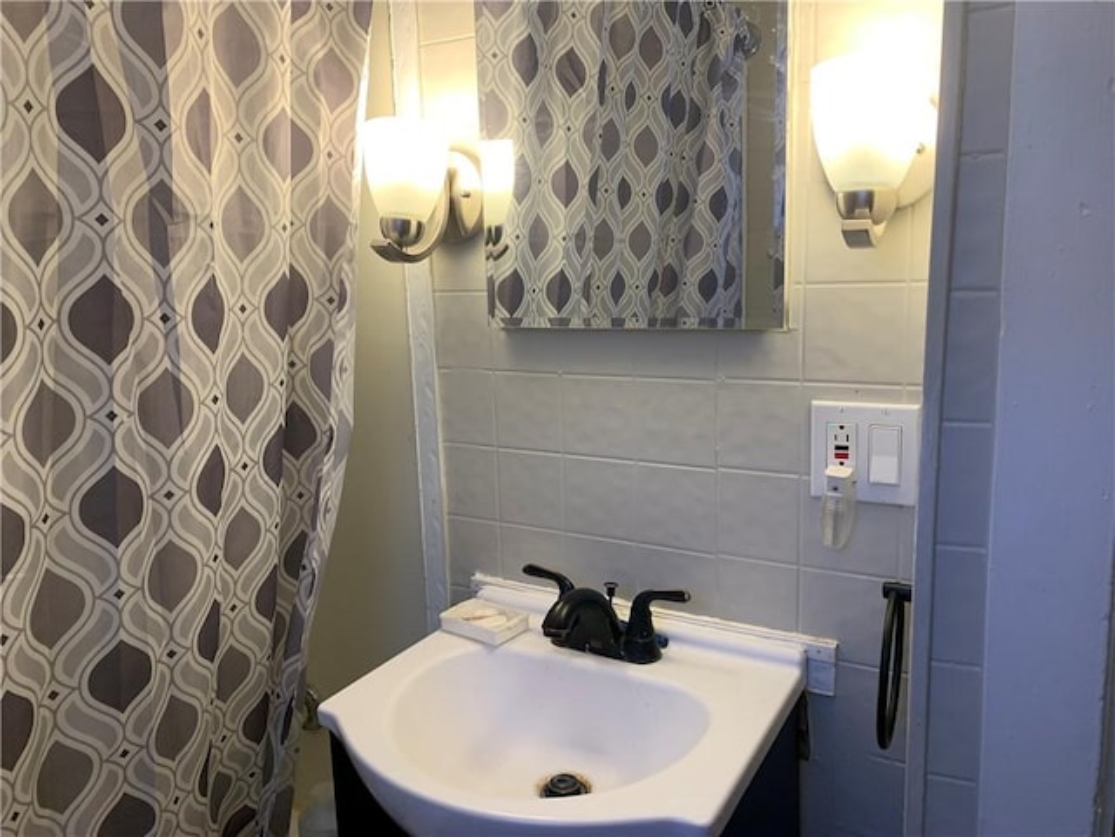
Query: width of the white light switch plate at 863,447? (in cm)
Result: 13
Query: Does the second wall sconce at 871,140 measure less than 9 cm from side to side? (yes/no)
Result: no
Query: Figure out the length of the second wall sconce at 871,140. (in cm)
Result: 19
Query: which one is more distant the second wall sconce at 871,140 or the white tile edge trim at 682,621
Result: white tile edge trim
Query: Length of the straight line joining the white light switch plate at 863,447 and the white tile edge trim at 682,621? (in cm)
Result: 31
